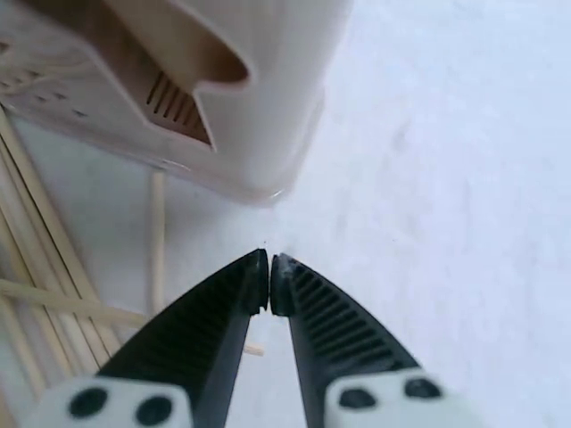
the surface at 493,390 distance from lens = 18.1 centimetres
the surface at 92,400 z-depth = 7.3 centimetres
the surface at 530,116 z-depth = 20.4 centimetres
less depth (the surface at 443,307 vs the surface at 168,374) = the surface at 168,374
